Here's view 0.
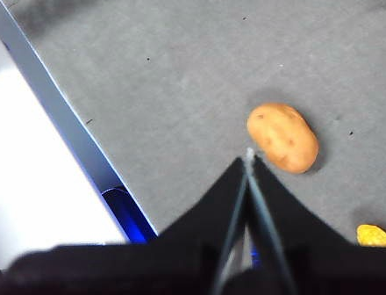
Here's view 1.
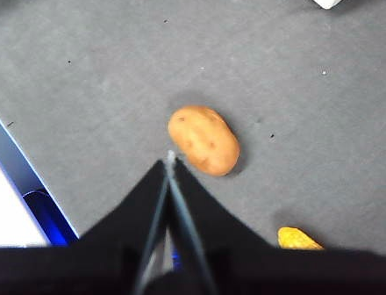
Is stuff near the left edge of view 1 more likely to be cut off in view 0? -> no
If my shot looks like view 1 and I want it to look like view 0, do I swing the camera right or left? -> left
